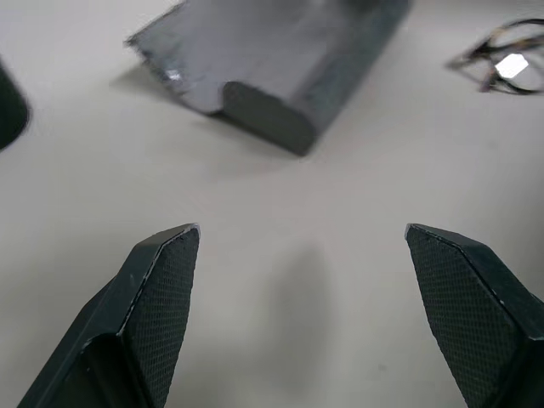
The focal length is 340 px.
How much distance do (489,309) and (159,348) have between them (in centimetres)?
6.5

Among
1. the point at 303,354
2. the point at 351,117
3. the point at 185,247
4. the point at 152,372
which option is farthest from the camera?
the point at 351,117

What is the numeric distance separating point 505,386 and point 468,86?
0.665 ft

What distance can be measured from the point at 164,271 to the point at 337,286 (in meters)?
0.083

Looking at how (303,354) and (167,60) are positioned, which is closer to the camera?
(303,354)

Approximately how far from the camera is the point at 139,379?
6.1cm

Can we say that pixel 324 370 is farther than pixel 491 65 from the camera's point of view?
No

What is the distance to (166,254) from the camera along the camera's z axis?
0.247 feet

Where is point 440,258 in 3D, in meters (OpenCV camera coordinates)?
(0.041, 0.013, 0.082)

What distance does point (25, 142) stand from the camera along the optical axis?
0.630 ft

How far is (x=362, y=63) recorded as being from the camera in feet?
0.634

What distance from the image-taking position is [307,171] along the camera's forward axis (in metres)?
0.174

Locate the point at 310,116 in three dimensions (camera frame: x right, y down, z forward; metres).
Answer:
(0.018, -0.044, 0.163)

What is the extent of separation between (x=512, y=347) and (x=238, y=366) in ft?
0.267

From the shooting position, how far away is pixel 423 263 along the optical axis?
0.092 meters

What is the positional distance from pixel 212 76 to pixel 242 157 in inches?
2.65

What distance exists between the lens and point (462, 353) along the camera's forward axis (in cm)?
7.2

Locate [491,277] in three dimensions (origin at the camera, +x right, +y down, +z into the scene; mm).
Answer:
(44, 15, 67)

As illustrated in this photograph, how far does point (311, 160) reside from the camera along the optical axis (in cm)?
17.8

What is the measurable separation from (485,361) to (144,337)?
6.6cm

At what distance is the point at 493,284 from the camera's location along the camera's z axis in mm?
65

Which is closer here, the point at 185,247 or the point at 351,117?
the point at 185,247

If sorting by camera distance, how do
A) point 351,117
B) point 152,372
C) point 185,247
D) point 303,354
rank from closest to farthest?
point 152,372 → point 185,247 → point 303,354 → point 351,117
